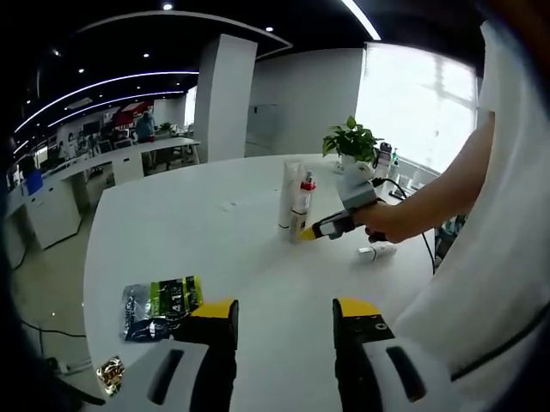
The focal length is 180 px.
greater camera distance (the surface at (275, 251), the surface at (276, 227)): The surface at (276, 227)
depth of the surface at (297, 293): 293 mm
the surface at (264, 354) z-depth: 191 mm
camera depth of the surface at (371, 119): 2029 mm
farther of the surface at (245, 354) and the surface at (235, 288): The surface at (235, 288)
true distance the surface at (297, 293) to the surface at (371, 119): 2575 mm
